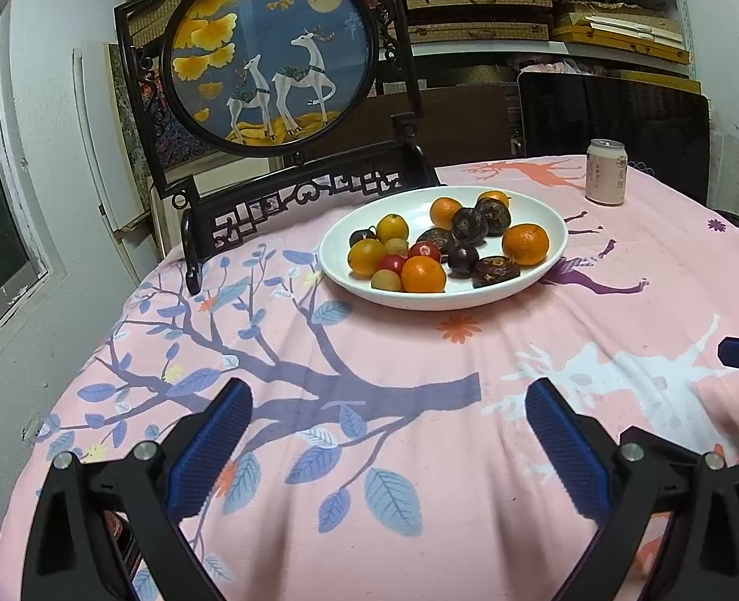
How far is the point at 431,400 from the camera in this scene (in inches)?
8.23

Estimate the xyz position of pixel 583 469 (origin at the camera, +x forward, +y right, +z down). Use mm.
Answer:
(67, 54, 45)

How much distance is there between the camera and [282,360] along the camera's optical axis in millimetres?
262

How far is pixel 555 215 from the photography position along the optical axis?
0.31 meters

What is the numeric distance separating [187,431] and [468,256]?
261 millimetres

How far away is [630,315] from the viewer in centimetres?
22.3

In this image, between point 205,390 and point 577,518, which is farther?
point 205,390

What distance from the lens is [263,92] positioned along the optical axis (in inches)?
14.69

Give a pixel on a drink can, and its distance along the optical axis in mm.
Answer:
(606, 172), 362 mm

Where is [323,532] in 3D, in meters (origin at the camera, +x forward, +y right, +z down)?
(0.149, -0.026, 0.123)

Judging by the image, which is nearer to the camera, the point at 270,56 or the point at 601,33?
the point at 270,56

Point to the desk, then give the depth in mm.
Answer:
(388, 375), 234 mm

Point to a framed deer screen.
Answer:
(272, 48)

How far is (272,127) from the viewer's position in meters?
0.40

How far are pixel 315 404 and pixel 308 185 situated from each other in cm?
34.8

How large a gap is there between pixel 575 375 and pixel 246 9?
538mm

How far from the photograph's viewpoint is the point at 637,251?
11.20 inches

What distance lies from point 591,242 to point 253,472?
383 millimetres

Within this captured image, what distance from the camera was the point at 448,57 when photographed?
99.4 cm

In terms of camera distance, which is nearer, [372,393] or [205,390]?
[372,393]
